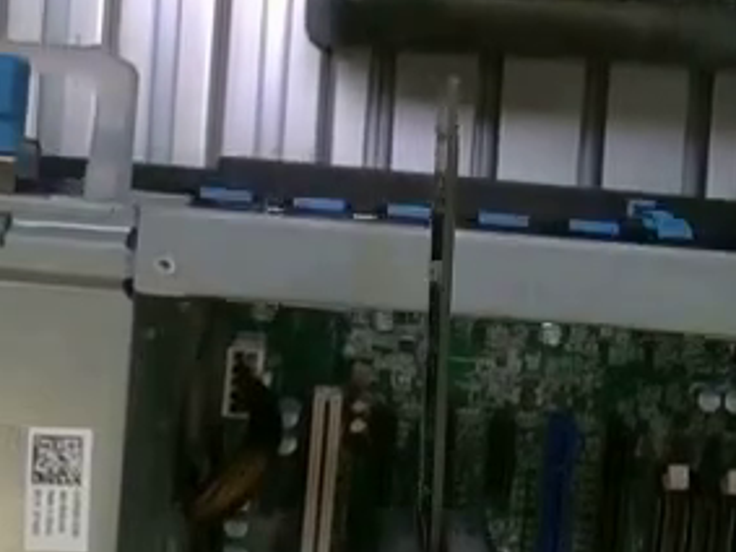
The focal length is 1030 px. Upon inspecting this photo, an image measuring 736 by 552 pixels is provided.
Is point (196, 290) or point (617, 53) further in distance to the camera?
point (617, 53)

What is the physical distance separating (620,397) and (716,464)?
4.1 cm

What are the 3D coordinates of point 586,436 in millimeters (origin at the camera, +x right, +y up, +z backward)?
(77, -56, -365)

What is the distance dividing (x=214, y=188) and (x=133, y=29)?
0.07 m

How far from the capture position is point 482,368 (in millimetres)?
362

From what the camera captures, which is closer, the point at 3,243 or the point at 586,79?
the point at 3,243

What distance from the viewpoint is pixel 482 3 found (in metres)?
0.36

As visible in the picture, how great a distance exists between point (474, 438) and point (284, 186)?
4.35 inches

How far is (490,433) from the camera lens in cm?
36.0

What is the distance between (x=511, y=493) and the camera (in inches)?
14.36

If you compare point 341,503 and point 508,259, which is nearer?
point 508,259

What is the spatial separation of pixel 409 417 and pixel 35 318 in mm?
182

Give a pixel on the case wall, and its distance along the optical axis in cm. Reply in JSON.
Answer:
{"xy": [690, 277], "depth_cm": 20.8}

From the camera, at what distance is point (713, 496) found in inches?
14.33

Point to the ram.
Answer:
[440,350]

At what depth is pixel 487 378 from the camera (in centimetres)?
36.2

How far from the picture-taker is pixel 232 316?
0.35 m

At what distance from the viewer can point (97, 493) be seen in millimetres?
209

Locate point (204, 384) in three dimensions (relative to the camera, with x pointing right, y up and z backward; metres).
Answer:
(-0.055, -0.036, -0.347)
